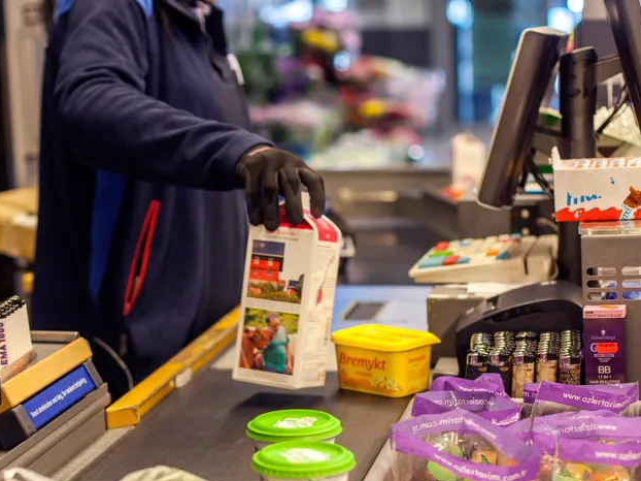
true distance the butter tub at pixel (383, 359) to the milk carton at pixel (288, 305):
0.15 metres
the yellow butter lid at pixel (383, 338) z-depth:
2.26 metres
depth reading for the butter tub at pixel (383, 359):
2.23 metres
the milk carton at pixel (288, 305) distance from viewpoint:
2.16 metres
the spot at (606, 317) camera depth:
2.10 metres
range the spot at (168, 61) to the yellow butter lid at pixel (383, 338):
0.56 metres
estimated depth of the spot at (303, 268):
2.14 metres
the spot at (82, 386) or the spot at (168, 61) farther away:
The spot at (168, 61)
